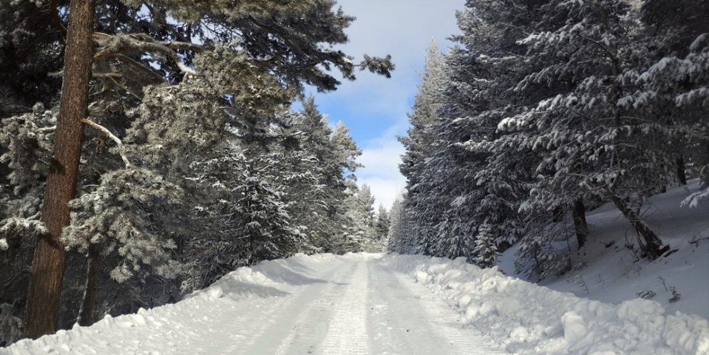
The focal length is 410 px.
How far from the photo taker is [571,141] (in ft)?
34.2

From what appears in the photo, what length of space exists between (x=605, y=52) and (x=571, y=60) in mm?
790

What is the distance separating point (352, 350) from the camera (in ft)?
19.8

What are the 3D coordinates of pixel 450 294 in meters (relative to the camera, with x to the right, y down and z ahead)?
(2.60, 3.17, 11.07)

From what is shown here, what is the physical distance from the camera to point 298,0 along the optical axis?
773 cm

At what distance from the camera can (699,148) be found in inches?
295

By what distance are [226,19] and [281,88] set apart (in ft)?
6.33

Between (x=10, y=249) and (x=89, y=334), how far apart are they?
5.19 m

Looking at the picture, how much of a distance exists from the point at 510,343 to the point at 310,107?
28.7 meters

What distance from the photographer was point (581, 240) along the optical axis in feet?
42.5

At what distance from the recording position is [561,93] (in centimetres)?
1266

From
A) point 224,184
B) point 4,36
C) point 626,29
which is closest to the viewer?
point 4,36

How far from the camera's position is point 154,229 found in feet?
32.1

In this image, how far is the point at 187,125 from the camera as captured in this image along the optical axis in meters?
6.74

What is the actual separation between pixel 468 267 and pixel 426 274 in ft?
8.77

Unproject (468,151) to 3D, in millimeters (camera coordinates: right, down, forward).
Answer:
(5077, -1143, 18047)

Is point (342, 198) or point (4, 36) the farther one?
point (342, 198)

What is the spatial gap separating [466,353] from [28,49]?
9.99 metres

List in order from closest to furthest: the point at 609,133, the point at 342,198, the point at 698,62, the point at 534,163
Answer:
1. the point at 698,62
2. the point at 609,133
3. the point at 534,163
4. the point at 342,198

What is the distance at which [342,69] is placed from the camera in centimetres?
995

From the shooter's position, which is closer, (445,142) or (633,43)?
(633,43)

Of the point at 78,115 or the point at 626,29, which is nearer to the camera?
the point at 78,115

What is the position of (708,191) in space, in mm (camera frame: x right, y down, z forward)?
(4710, 180, 5406)
